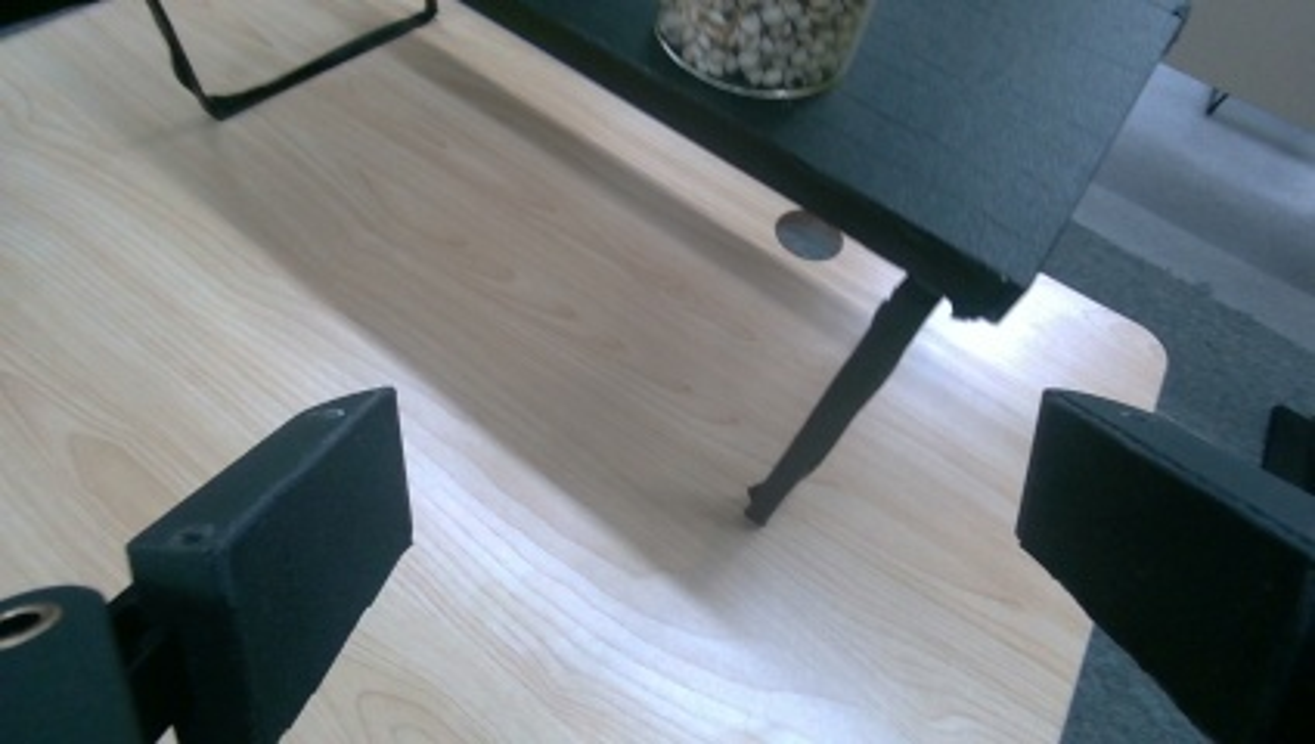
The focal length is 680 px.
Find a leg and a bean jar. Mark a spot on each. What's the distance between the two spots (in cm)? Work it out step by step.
Leg: pixel (900, 317), depth ≈ 21.5 cm
Bean jar: pixel (764, 48), depth ≈ 20.3 cm
Gap in the image plane ≈ 9.2 cm
Depth gap = 21.5 - 20.3 = 1.2 cm
Total distance = sqrt(gap in the image plane^2 + depth gap^2) = sqrt(9.2^2 + 1.2^2) = 9.3 cm
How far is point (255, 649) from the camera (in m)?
0.062
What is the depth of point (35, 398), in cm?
38.9
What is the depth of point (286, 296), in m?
0.448
